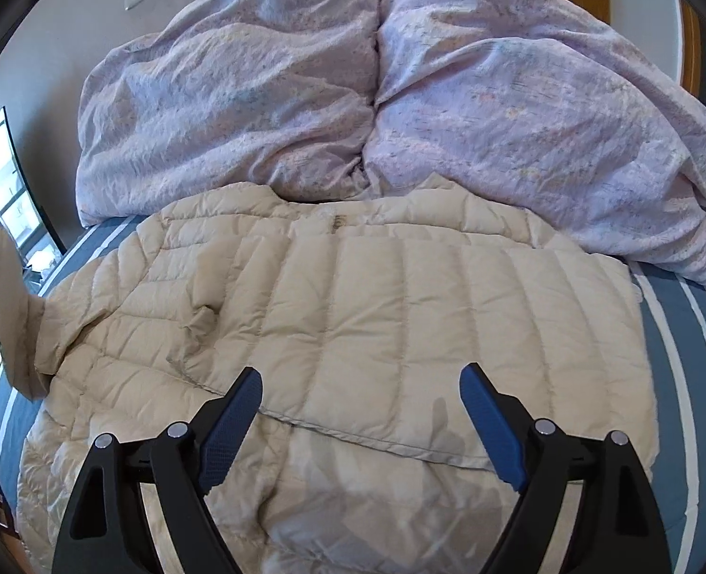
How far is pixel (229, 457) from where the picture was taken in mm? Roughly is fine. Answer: 76 millimeters.
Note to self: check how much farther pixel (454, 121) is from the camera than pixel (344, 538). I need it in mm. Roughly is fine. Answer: 142 millimeters.
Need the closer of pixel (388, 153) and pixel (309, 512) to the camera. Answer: Pixel (309, 512).
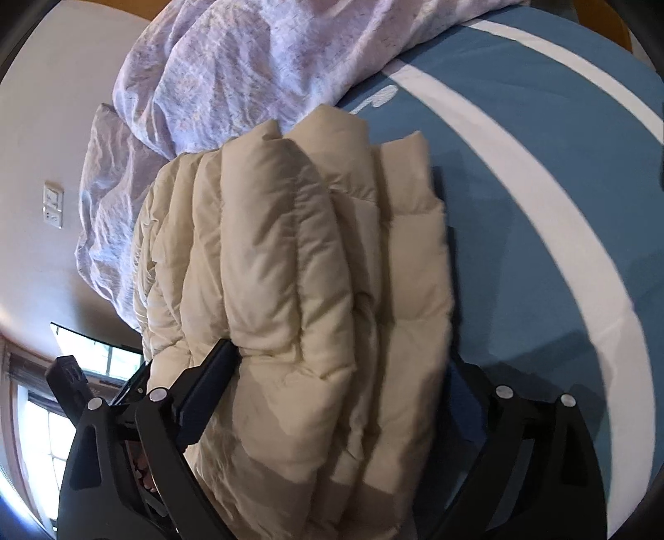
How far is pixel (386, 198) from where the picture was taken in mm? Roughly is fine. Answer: 120 millimeters.
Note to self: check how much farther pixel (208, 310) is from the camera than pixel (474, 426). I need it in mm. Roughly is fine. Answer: 40 millimeters.
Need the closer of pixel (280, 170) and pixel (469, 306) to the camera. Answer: Pixel (280, 170).
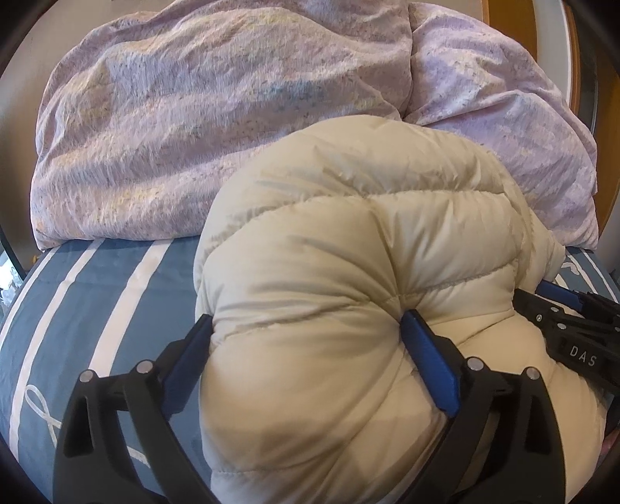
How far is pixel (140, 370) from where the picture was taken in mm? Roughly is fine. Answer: 60 millimeters.
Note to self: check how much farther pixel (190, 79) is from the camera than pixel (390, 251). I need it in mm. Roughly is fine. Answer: 72 millimeters.
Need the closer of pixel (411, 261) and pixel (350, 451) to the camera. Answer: Pixel (350, 451).
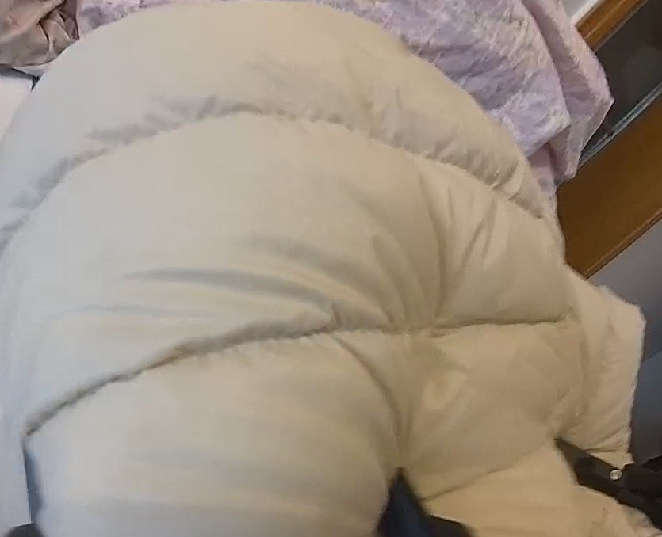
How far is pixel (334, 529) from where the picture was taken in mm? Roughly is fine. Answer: 77 millimeters.
